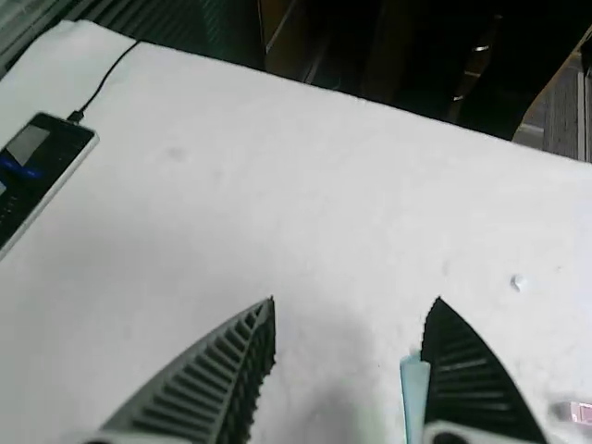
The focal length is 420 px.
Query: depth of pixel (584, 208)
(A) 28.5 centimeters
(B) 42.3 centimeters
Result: B
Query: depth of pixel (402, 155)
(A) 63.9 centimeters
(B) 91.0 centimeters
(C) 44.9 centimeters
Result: C
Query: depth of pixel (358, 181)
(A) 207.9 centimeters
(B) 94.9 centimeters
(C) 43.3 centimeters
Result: C
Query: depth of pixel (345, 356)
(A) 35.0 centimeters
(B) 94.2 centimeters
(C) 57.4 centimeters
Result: A
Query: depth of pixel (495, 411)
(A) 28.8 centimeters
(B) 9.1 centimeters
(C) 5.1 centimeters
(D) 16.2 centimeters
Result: B
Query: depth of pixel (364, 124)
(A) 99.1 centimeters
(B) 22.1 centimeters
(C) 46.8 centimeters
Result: C
